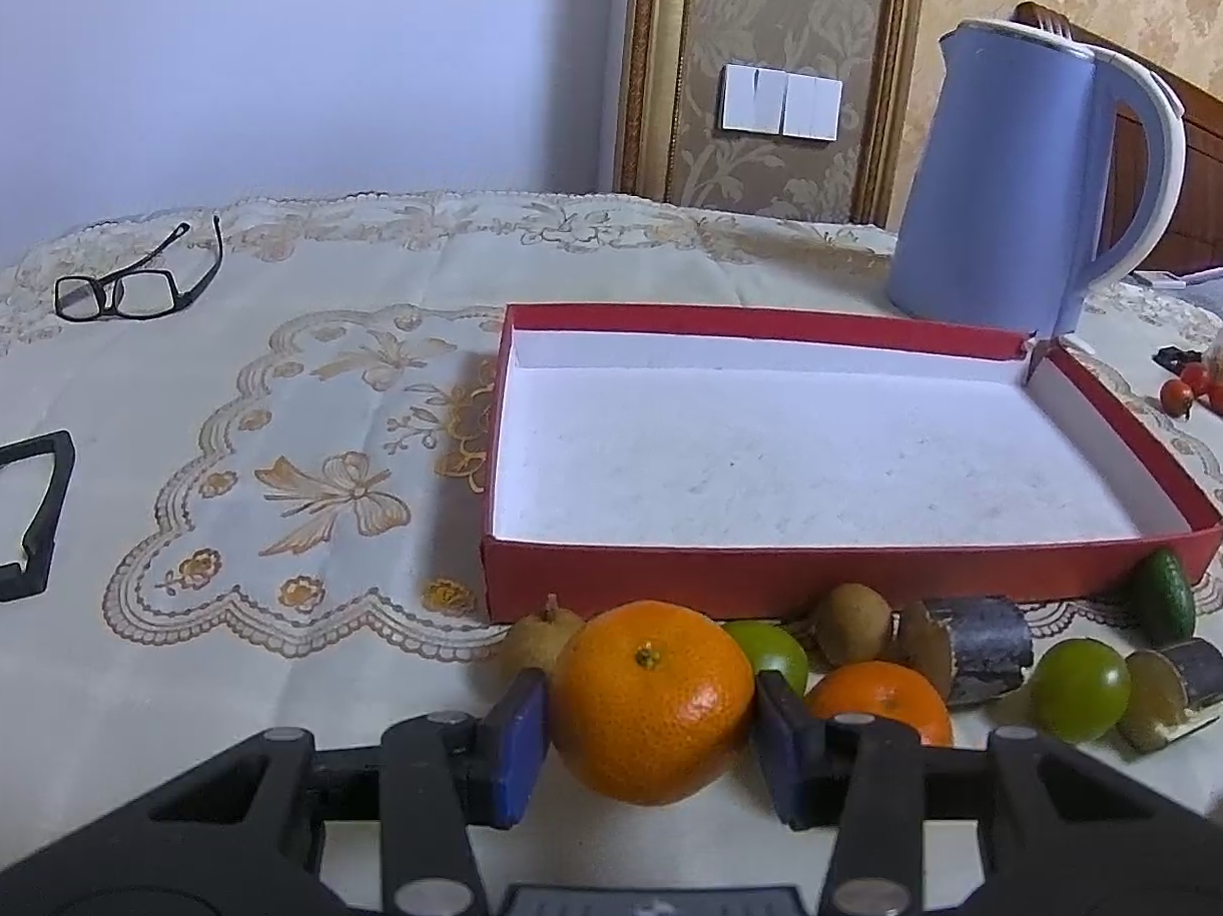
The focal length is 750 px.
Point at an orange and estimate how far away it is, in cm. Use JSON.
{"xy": [650, 694], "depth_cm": 13.1}
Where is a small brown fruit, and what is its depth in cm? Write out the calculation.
Location: (855, 618)
Edge pixels: (813, 625), (891, 625)
Apparent size = 891 - 813 = 78 px
True size ≈ 2.5 cm
Depth = focal length * true size / apparent size = 750 * 2.5 / 78 = 24.0 cm
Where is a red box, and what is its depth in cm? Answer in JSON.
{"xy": [727, 464], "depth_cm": 32.4}
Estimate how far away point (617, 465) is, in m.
0.315
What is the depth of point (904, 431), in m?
0.364
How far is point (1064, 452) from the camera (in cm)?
36.7
